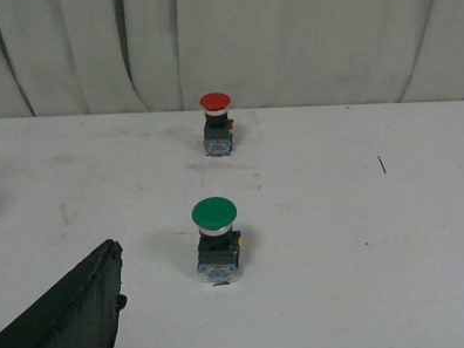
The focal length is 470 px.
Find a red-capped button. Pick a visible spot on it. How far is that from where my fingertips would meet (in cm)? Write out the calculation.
Where the fingertips would meet: pixel (292, 241), depth ≈ 10.0 cm
Red-capped button: pixel (215, 101), depth ≈ 57.5 cm
Ahead = object depth - fingertip depth = 57.5 - 10.0 = 47.5 cm
Right of the fingertips ≈ -5.9 cm
Down from the fingertips ≈ -6.6 cm
Total distance = √(ahead² + right² + down²) = √(47.5² + (-5.9)² + (-6.6)²) = 48.3 cm
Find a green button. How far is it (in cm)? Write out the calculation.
Pixel: (215, 213)
Edges: (192, 213), (236, 213)
Size in the image = 236 - 192 = 44 px
Physical size ≈ 3.6 cm
Depth = focal length × physical size / size in the image = 470 × 3.6 / 44 = 38.5 cm
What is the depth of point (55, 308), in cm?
7.7
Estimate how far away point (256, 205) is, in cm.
51.8
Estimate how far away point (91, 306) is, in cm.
8.3
